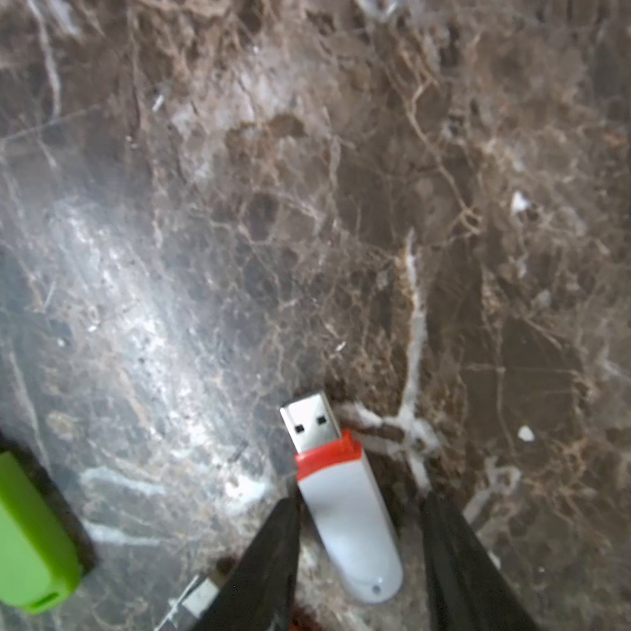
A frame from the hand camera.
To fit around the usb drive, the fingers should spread 1.9cm.
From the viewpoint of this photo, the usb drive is 9.0cm away.
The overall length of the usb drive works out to 5.6cm.
